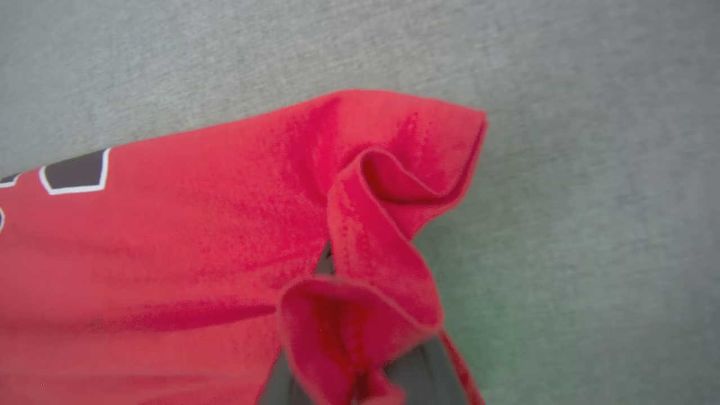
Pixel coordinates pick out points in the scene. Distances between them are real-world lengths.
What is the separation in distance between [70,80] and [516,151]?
0.204 meters

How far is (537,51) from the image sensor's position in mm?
89

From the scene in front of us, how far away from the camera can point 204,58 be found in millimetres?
113

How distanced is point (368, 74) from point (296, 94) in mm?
28

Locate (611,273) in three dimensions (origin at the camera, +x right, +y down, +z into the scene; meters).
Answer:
(0.082, 0.024, 0.086)

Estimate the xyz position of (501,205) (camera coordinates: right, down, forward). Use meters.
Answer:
(0.048, 0.002, 0.092)

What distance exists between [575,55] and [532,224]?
0.057m

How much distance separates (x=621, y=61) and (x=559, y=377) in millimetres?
107

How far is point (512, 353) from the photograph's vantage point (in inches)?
3.69

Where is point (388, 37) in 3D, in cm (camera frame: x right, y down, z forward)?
(1.1, -5.8, 9.9)

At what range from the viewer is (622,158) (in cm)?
8.5

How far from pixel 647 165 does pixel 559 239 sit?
0.117ft

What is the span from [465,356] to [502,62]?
102 mm

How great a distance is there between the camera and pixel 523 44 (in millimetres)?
90

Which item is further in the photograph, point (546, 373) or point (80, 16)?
point (80, 16)

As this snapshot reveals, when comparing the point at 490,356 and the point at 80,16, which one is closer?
the point at 490,356

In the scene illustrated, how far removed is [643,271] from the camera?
0.084 meters

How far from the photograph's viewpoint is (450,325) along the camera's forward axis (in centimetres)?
9.7

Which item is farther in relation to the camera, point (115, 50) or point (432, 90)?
point (115, 50)

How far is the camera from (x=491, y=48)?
9.2 centimetres

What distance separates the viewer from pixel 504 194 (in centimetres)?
9.2
